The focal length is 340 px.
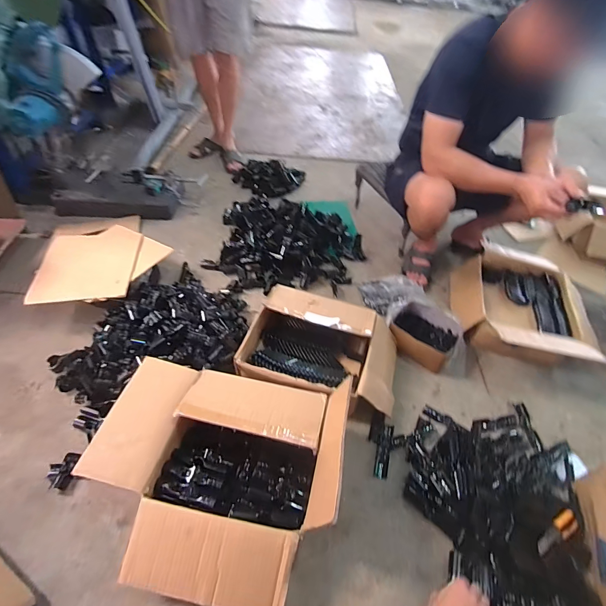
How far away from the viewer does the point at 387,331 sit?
97.5 cm

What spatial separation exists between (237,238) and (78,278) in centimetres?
51.9

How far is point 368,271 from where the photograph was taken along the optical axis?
1.289 meters

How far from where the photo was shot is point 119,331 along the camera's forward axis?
985mm

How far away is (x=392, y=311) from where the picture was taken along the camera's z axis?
1.107 m

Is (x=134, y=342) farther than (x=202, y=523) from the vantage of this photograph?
Yes

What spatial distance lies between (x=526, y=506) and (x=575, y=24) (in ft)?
3.644

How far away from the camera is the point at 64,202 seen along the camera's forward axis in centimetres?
140.9

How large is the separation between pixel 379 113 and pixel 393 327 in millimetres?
1898

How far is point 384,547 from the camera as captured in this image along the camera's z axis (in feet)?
2.408

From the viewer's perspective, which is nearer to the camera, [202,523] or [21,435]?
[202,523]

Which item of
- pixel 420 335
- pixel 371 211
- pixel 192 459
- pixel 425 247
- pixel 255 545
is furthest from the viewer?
pixel 371 211

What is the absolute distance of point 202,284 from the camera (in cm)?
119.4

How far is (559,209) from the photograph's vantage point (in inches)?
31.89

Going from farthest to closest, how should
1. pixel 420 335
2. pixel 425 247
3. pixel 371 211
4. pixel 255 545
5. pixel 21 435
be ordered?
1. pixel 371 211
2. pixel 425 247
3. pixel 420 335
4. pixel 21 435
5. pixel 255 545

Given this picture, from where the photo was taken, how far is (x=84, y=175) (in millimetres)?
1439

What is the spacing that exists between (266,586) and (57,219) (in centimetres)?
146.5

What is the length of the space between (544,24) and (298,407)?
107.5 cm

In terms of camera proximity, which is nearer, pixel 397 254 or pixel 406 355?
pixel 406 355

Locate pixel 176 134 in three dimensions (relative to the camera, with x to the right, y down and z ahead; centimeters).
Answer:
(-65.9, -89.3, 186.7)

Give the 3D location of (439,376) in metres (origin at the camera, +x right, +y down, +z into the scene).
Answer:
(0.413, 0.219, 1.002)

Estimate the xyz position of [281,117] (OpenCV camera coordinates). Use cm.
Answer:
(-12.5, -119.4, 222.1)

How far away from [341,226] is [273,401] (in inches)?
33.18
